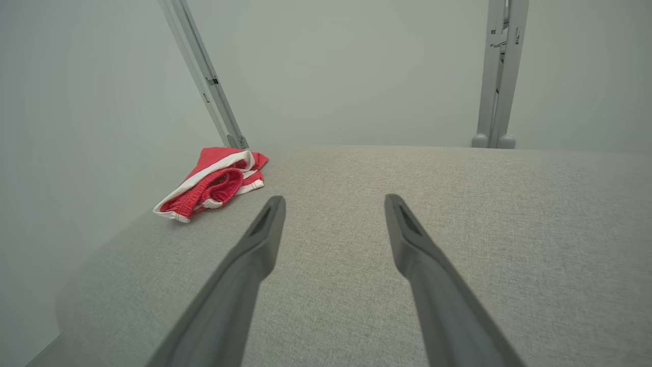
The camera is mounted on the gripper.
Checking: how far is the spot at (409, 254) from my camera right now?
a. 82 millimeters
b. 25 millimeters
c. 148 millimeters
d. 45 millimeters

a. 82 millimeters

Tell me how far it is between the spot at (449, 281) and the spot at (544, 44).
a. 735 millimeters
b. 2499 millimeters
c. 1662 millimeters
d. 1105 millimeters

a. 735 millimeters

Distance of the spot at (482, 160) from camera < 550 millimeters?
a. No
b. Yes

b. Yes

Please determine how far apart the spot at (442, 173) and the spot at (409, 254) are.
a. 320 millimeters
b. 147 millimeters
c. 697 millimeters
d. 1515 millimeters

a. 320 millimeters

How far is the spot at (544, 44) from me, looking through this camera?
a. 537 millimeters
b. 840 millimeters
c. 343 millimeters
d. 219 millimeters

a. 537 millimeters

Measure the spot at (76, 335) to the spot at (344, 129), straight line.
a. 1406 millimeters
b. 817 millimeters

b. 817 millimeters

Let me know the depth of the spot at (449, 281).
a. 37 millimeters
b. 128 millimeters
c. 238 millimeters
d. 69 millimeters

d. 69 millimeters

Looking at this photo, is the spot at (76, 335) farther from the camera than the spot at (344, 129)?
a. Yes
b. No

b. No

